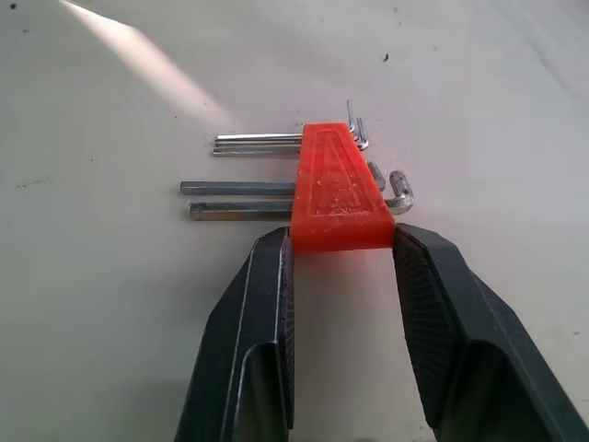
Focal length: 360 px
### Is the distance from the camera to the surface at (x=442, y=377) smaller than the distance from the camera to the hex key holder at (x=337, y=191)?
Yes.

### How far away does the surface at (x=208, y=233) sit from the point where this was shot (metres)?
About 0.117 metres from the camera.

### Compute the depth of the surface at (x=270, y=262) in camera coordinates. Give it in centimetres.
That's 7.4 centimetres.

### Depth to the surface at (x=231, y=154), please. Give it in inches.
About 5.2 inches.

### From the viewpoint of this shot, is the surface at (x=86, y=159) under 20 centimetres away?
Yes.

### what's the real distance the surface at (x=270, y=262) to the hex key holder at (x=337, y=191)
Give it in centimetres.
That's roughly 3.5 centimetres.

